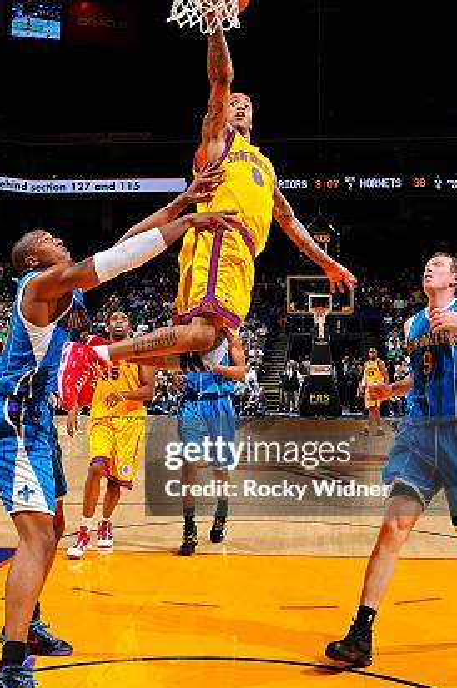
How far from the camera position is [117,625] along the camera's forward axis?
198 inches

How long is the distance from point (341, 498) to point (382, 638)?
16.9ft

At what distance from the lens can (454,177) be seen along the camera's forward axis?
26.6 meters

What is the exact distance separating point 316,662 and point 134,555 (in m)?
2.67

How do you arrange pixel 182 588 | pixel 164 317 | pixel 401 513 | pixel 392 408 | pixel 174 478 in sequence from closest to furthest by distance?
1. pixel 401 513
2. pixel 182 588
3. pixel 174 478
4. pixel 392 408
5. pixel 164 317

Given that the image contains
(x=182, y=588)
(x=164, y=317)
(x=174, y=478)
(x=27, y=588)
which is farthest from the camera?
(x=164, y=317)

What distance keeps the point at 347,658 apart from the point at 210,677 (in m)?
0.62

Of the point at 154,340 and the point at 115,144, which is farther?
the point at 115,144

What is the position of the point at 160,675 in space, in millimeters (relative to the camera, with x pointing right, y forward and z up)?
(-296, 4218, -1452)

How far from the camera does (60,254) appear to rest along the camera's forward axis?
426cm

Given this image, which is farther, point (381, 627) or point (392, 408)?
point (392, 408)

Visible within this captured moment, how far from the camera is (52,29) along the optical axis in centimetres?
2719

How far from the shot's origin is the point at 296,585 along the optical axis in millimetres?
5980

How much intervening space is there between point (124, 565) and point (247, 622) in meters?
1.62

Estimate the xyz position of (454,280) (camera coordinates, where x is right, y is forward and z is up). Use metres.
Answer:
(1.10, 4.58, 0.31)

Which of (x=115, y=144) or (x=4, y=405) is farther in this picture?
(x=115, y=144)

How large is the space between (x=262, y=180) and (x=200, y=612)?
2.42 m

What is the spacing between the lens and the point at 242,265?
15.4ft

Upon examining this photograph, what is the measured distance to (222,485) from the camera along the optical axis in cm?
747

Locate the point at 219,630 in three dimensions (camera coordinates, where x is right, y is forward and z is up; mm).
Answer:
(-48, 4999, -1490)

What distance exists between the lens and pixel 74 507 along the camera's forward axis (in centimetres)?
920

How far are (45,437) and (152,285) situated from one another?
948 inches

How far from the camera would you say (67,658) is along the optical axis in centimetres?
447
